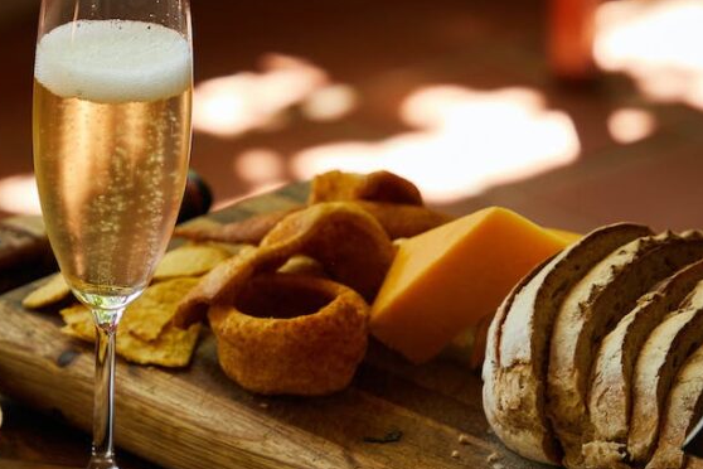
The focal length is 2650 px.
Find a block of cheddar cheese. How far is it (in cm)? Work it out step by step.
Pixel: (455, 277)
Edge pixels: (372, 334), (539, 226)
Size in the image = √((539 − 372)² + (334 − 226)²) = 199 px
Physical size ≈ 8.0 cm
Distance from the camera = focal length × physical size ÷ size in the image = 2650 × 8.0 ÷ 199 = 106.5 cm
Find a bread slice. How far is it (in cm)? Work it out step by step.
Pixel: (532, 342)
Edge pixels: (502, 440), (596, 228)
Size in the image = √((596 − 502)² + (440 − 228)²) = 232 px
Physical size ≈ 8.7 cm
Distance from the camera = focal length × physical size ÷ size in the image = 2650 × 8.7 ÷ 232 = 99.4 cm
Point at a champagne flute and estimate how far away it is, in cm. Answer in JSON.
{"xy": [110, 188], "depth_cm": 95.1}
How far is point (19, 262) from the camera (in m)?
1.21
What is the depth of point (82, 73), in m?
0.94
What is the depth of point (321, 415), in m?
1.05
